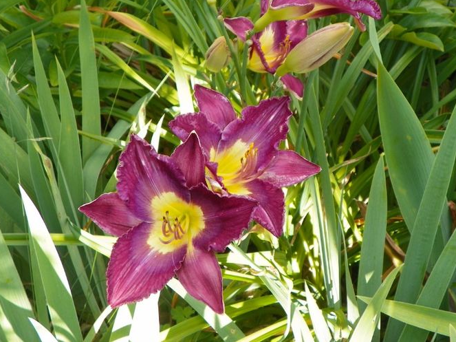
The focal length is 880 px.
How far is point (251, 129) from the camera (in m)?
0.786
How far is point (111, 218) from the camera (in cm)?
73.1
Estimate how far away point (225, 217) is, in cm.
71.4
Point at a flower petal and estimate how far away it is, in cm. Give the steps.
Pixel: (139, 268)
Endpoints: (107, 299), (184, 245)
Apparent size = sqrt((184 - 107)^2 + (299 - 245)^2) = 94 px
Real size: about 7.6 cm
Depth = focal length * real size / apparent size = 880 * 7.6 / 94 = 71.1 cm
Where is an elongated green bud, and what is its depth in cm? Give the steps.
Pixel: (316, 49)
Endpoints: (278, 74), (351, 26)
Apparent size = sqrt((351 - 278)^2 + (74 - 26)^2) = 87 px
Real size: about 7.6 cm
Depth = focal length * real size / apparent size = 880 * 7.6 / 87 = 76.9 cm
